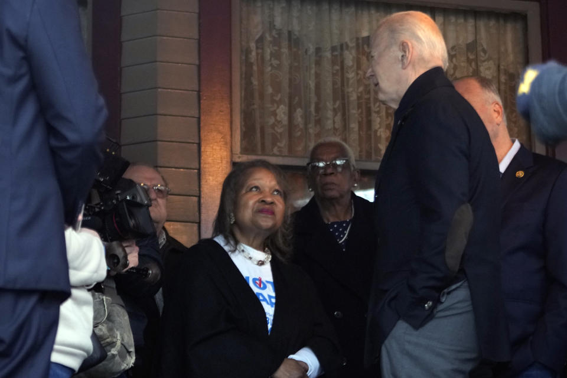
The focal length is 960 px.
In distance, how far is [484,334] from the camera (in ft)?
10.1

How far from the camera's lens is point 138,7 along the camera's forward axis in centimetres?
575

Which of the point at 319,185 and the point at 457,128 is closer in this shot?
the point at 457,128

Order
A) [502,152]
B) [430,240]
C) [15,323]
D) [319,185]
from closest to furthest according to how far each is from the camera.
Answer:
[15,323] < [430,240] < [502,152] < [319,185]

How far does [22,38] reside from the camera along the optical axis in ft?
7.06

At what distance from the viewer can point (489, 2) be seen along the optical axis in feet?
20.8

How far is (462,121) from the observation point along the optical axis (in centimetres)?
325

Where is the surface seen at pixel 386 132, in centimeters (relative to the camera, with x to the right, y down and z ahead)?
(66, -36, 621)

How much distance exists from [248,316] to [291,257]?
87 centimetres

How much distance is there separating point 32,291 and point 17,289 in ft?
0.14

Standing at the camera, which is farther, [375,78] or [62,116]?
[375,78]

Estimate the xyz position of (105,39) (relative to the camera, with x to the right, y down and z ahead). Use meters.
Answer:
(-1.06, -0.89, 5.73)

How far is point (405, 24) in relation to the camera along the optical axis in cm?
358

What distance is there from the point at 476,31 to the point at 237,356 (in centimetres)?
334

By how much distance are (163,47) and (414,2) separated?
5.53 feet

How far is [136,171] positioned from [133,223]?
1.45 m

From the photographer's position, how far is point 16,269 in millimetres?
2078

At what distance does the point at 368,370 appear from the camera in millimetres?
4707

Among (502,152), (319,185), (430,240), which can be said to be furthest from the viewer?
(319,185)

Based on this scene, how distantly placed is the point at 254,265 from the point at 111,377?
1324 millimetres

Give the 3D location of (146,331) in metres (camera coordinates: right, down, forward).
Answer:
(-0.63, 0.65, 4.39)

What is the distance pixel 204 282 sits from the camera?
4.15 meters
